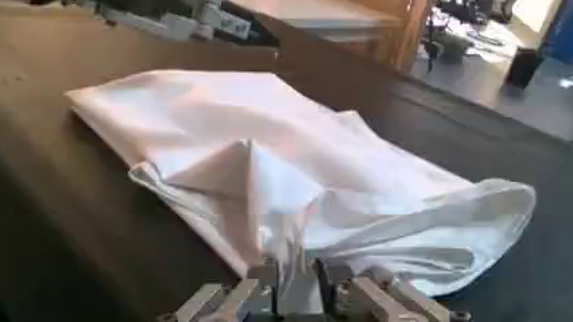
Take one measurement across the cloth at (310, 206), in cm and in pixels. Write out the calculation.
Actual span ~ 29.8 cm
Opposite edges: (71, 101), (475, 278)
Span in the image = sqrt((475 - 71)**2 + (278 - 101)**2) = 441 px
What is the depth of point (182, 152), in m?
0.296
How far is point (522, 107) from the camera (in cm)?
403.5
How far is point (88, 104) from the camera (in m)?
0.321
